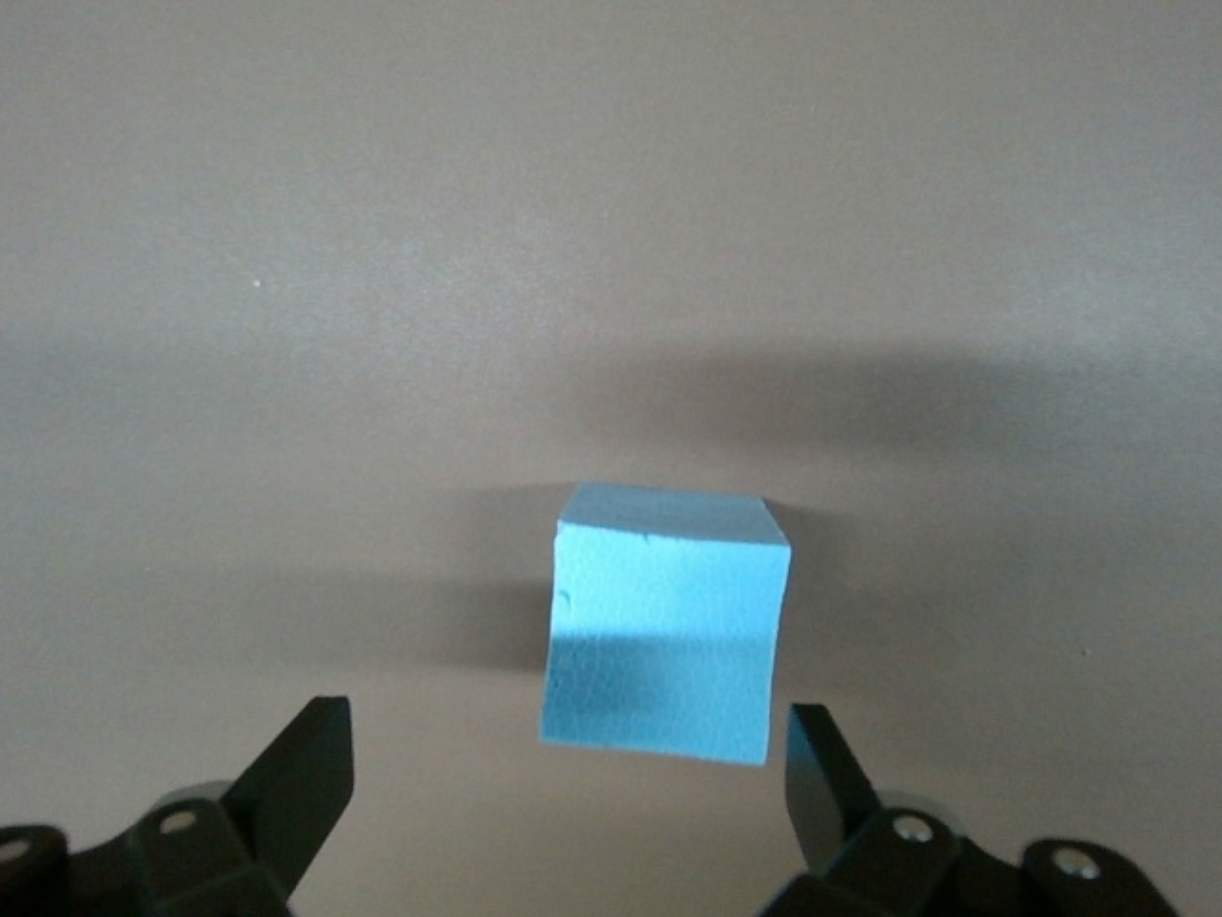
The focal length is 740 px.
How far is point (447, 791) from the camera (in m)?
0.26
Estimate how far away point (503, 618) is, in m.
0.25
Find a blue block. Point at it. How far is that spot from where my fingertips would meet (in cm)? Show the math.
Where the fingertips would meet: at (570, 746), depth ≈ 16.4 cm
Blue block: at (669, 593), depth ≈ 17.8 cm
Forward = object depth − fingertip depth = 17.8 − 16.4 = 1.4 cm
Right of the fingertips ≈ 2.3 cm
Down from the fingertips ≈ -3.2 cm
Straight-line distance = √(forward² + right² + down²) = √(1.4² + 2.3² + (-3.2)²) = 4.2 cm
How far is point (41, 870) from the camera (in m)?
0.09
